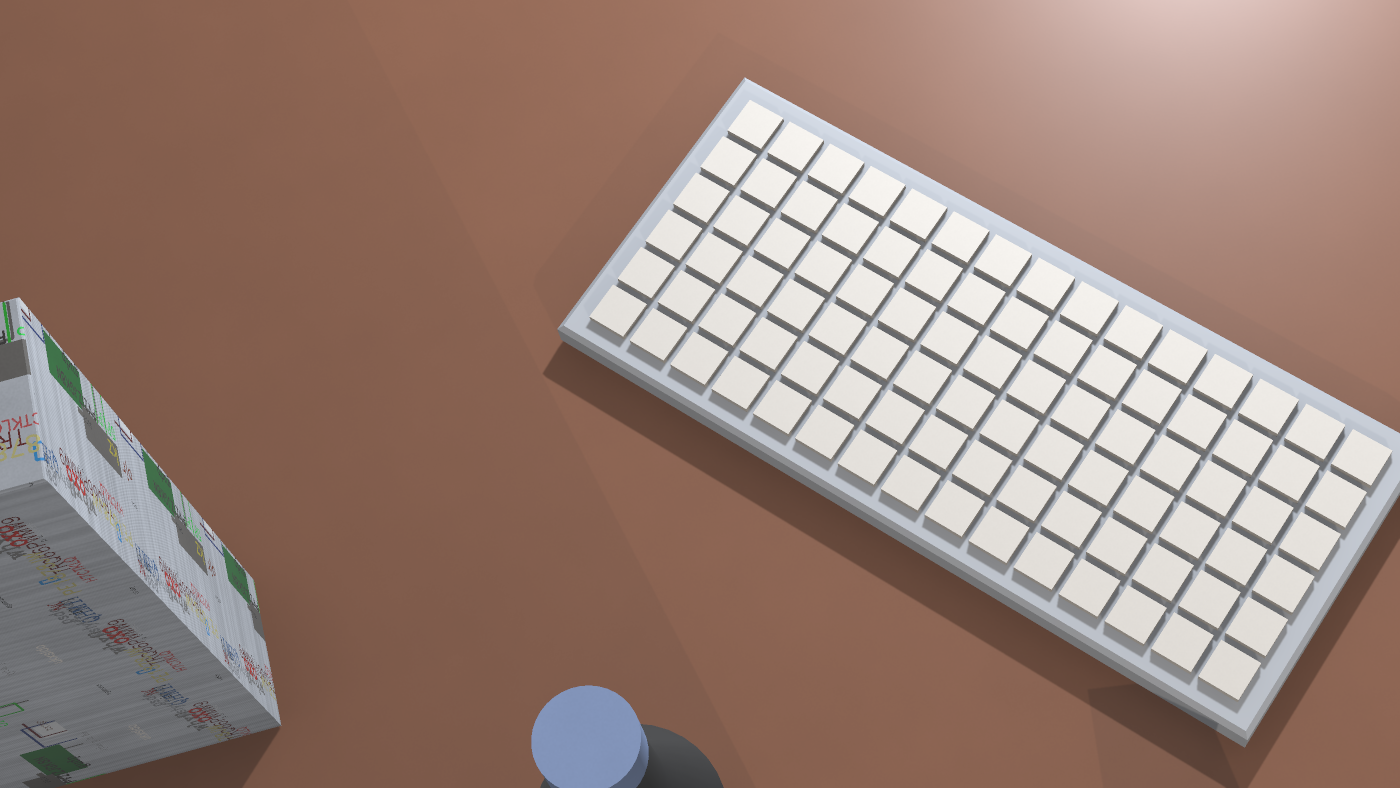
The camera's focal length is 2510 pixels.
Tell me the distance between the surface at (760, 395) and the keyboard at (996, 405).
89mm
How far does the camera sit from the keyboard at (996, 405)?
937mm
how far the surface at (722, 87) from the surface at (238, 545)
266mm
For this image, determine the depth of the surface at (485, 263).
998mm
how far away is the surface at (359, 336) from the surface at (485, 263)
58mm
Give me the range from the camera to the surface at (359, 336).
991mm
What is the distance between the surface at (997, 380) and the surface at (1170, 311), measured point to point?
71mm
